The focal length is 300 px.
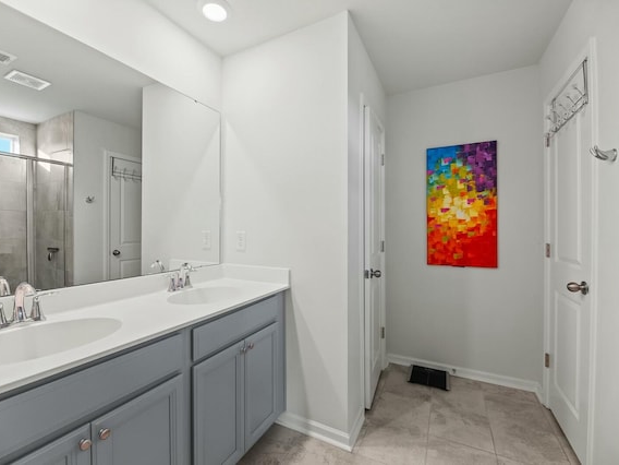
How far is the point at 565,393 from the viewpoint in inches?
71.8

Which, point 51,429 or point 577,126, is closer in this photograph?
point 51,429

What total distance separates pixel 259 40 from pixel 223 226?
1.25m

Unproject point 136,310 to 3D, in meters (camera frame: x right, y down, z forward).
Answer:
(-0.79, 0.35, 1.31)

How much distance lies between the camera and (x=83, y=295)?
132cm

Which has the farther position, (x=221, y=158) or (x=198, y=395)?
(x=221, y=158)

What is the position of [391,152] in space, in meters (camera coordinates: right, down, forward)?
(0.76, -0.75, 2.79)

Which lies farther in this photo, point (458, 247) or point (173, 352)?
point (458, 247)

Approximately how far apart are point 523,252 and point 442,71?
156cm

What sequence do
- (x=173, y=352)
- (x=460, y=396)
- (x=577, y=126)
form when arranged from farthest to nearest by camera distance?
(x=460, y=396) → (x=577, y=126) → (x=173, y=352)

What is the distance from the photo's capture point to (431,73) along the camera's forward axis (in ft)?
7.96

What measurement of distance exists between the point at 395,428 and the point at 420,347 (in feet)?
3.17

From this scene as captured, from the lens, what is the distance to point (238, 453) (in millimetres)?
1414

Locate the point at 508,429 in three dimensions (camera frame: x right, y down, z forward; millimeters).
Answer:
(1228, 1221, 1889)

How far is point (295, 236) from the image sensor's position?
5.96 feet

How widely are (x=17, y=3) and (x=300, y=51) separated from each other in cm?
131

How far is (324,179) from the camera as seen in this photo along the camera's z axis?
5.68 feet

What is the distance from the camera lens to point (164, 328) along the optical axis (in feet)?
3.51

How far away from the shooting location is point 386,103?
2805 millimetres

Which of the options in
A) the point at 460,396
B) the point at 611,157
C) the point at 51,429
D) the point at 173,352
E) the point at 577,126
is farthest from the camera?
the point at 460,396

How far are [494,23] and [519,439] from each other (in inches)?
98.3

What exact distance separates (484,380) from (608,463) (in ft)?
3.79

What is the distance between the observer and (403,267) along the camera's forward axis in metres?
2.76
